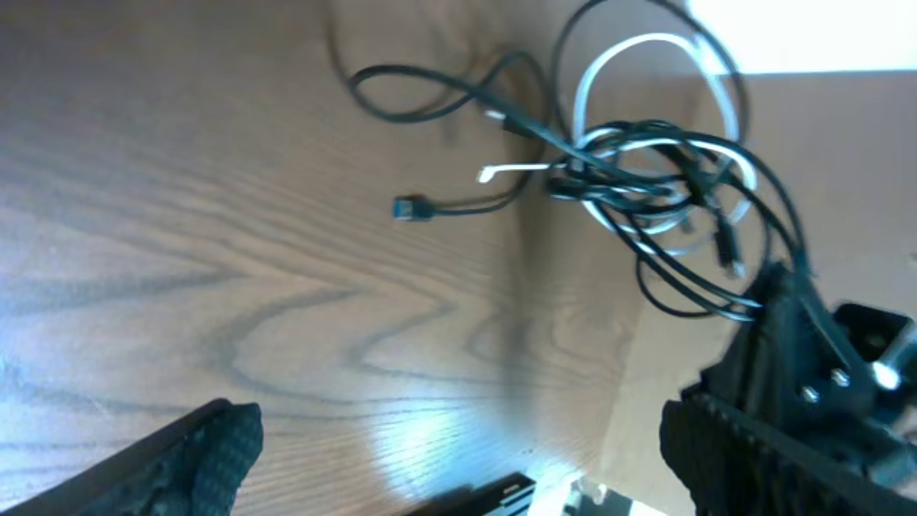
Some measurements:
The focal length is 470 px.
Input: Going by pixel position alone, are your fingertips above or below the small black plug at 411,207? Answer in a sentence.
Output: In the image, the fingertips are below the small black plug at 411,207.
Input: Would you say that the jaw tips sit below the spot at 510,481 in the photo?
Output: No.
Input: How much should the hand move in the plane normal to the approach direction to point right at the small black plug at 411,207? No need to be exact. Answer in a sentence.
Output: To center the small black plug at 411,207 on the tool axis, the gripper moves 4 cm to the left and 4 cm down.
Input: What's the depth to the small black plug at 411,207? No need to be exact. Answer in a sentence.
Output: Seen from the camera, the small black plug at 411,207 lies at a depth of 33 cm.
